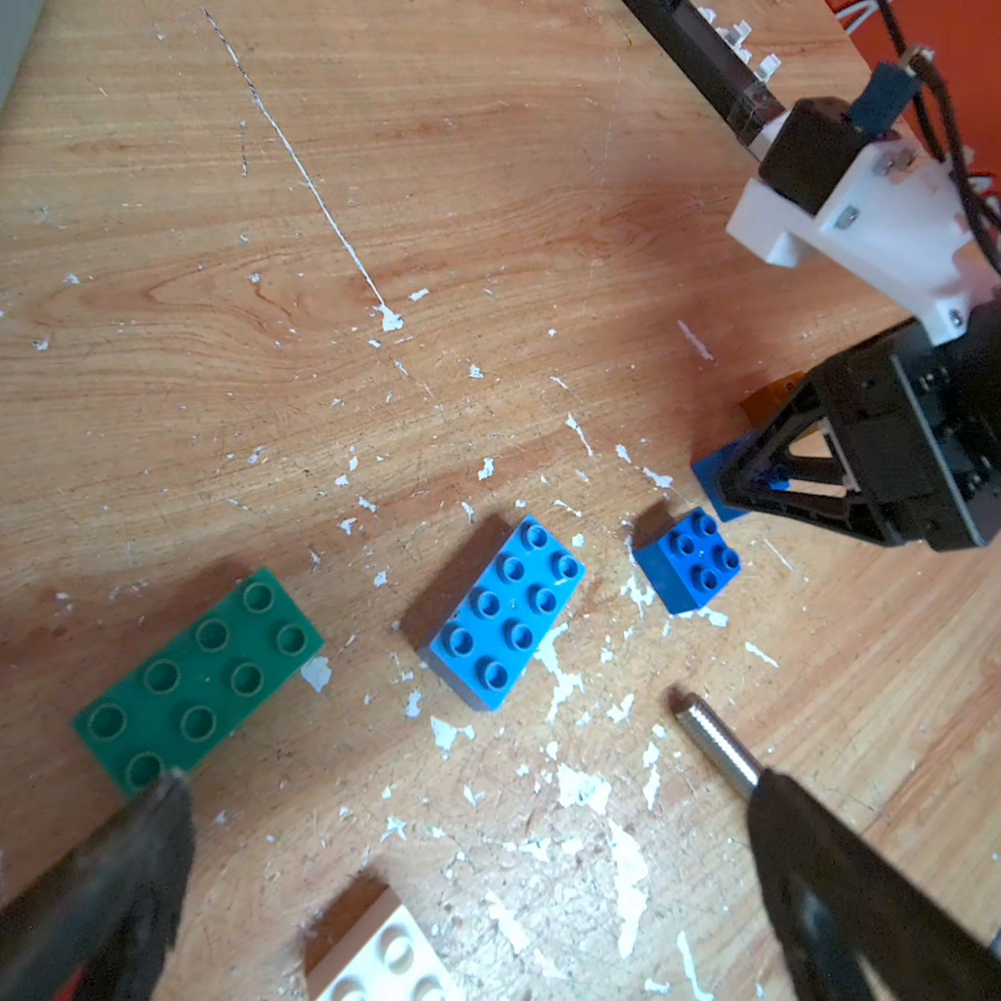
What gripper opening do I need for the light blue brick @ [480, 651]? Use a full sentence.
Edge to edge, the light blue brick @ [480, 651] spans 0.030 meters.

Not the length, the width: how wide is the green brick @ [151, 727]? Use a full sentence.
The green brick @ [151, 727] has a width of 0.031 meters.

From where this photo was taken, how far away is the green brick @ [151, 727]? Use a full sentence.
From the lens, the green brick @ [151, 727] is about 0.158 meters away.

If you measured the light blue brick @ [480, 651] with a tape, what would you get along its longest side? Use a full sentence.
At full length, the light blue brick @ [480, 651] measures close to 0.065 meters.

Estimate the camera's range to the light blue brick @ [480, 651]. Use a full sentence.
The distance from the camera to the light blue brick @ [480, 651] is 0.195 meters.

